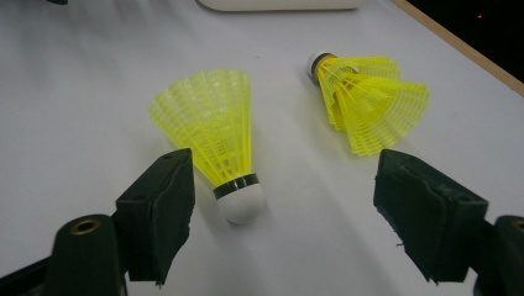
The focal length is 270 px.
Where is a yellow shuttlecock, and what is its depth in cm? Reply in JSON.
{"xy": [355, 95], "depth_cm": 19.4}
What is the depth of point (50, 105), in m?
0.18
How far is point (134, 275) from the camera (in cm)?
6.8
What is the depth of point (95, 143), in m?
0.17
